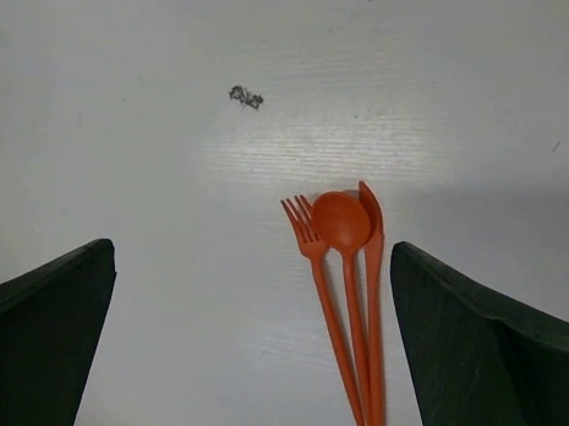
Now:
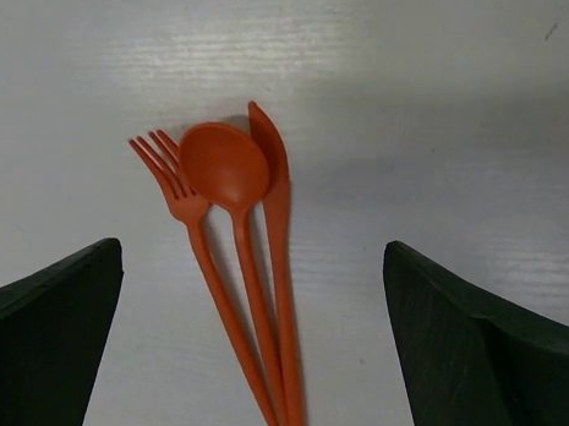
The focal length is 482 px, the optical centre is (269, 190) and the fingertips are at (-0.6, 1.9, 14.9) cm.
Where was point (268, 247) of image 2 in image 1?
[365, 281]
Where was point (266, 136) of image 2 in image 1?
[369, 202]
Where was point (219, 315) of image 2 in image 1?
[327, 328]
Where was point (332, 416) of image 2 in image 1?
[405, 417]
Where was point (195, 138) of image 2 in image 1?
[322, 201]
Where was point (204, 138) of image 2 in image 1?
[329, 201]
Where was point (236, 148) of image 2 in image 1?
[349, 208]
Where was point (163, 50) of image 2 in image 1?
[306, 147]
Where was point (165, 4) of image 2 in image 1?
[311, 119]
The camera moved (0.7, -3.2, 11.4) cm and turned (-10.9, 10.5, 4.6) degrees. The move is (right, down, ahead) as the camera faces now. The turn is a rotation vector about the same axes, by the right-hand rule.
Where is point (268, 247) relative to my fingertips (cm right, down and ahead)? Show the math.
In image 1: (365, 281)
Lens distortion: small
With the camera's turn undone = (365, 281) rotated by (10.9, -10.5, -4.6) degrees = (278, 183)
Shift in y = 183 − 247 = -64 px
Pixels from centre = 183 − 190 = -7 px
Depth = (focal length × move down − pixels from centre × move ahead) ÷ shift = (482 × (-3.2) − (-7) × 11.4) ÷ (-64) = (-1542.4 − (-79.8)) ÷ (-64) = -1462.6 ÷ (-64) = 22.9 cm
Right of the camera = (x − centre x) × depth ÷ focal length = (268 − 269) × 22.9 ÷ 482 = 0.0 cm
Down from the camera = (y − centre y) × depth ÷ focal length = (247 − 190) × 22.9 ÷ 482 = 2.7 cm
From the fingertips = (right, down, depth) − fingertips = (0.0, 2.7, 22.9) − (-0.6, 1.9, 14.9) = (0.6, 0.8, 8.0) cm
Between the fingers? no
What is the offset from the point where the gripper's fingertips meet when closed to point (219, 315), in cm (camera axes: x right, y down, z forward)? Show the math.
In image 1: (327, 328)
Lens distortion: small
With the camera's turn undone = (327, 328) rotated by (10.9, -10.5, -4.6) degrees = (245, 231)
Shift in y = 231 − 315 = -84 px
Pixels from centre = 231 − 190 = 41 px
Depth = (focal length × move down − pixels from centre × move ahead) ÷ shift = (482 × (-3.2) − 41 × 11.4) ÷ (-84) = (-1542.4 − 467.4) ÷ (-84) = -2009.8 ÷ (-84) = 23.9 cm
Right of the camera = (x − centre x) × depth ÷ focal length = (219 − 269) × 23.9 ÷ 482 = -2.5 cm
Down from the camera = (y − centre y) × depth ÷ focal length = (315 − 190) × 23.9 ÷ 482 = 6.2 cm
From the fingertips = (right, down, depth) − fingertips = (-2.5, 6.2, 23.9) − (-0.6, 1.9, 14.9) = (-1.9, 4.3, 9.0) cm
Between the fingers? no
